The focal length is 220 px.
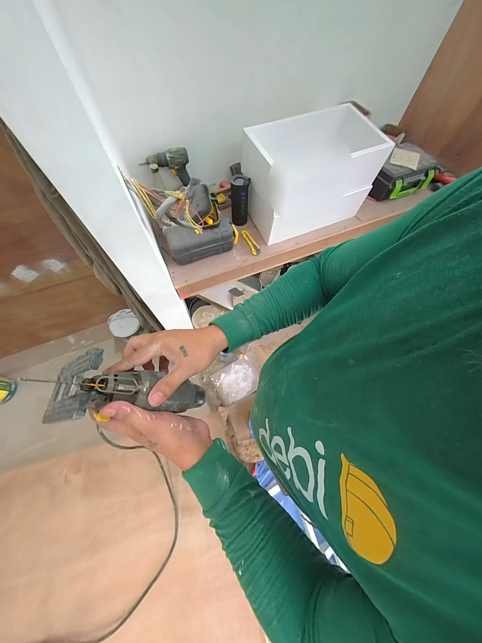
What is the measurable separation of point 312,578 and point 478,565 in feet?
0.702

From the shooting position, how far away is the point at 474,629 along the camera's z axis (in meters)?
0.112

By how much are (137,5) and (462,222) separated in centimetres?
88.8

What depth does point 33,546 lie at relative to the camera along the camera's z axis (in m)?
0.585

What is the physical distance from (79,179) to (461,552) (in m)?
0.631

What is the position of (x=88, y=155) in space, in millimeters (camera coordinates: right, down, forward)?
(-258, -280, 366)

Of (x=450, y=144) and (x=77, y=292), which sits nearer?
(x=450, y=144)

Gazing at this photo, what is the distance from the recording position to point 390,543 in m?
0.148

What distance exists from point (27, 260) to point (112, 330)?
0.501 metres

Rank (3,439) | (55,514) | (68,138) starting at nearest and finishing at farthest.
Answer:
1. (68,138)
2. (55,514)
3. (3,439)

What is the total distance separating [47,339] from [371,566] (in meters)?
2.024

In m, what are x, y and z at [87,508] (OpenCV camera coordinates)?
(-0.439, 0.535, 0.620)

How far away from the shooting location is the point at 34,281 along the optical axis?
1131mm

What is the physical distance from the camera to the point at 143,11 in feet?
1.754

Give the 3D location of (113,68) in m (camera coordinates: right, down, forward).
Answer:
(-0.446, -0.886, 0.760)

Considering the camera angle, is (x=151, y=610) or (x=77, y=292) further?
(x=77, y=292)

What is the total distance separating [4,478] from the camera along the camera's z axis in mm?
662

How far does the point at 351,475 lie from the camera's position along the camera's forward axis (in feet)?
0.612

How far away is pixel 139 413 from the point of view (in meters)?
0.273

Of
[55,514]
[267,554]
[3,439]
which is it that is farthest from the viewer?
[3,439]

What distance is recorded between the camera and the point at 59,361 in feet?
4.987

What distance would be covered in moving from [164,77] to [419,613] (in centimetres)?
119.6

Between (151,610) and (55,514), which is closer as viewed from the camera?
(151,610)
